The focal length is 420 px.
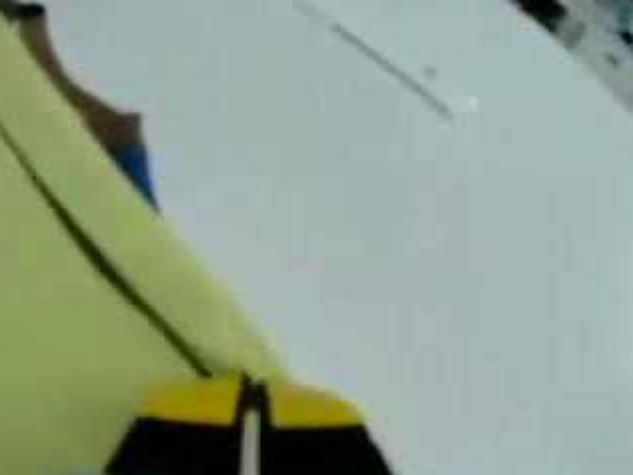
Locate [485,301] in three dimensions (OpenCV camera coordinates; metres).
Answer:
(0.085, 0.033, 0.198)

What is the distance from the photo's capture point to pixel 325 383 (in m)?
0.144

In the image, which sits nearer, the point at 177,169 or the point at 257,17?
the point at 177,169

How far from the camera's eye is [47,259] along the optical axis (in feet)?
0.374

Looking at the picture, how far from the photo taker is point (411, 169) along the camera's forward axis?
23.1cm

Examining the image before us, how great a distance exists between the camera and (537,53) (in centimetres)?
53.3

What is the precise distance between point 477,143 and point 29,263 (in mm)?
278

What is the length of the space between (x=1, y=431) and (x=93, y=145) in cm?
10.9

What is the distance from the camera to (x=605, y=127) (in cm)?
47.6

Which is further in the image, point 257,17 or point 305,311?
point 257,17

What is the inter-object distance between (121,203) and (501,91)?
36.1 centimetres

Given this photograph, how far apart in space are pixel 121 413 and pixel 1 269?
0.059m

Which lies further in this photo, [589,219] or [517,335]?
[589,219]

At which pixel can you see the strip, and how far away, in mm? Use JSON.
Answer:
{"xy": [383, 65], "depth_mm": 294}

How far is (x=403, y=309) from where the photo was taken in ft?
0.575

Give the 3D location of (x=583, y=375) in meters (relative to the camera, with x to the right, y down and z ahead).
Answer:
(0.156, 0.083, 0.198)

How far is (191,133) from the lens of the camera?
183 millimetres

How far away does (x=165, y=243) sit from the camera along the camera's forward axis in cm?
13.2
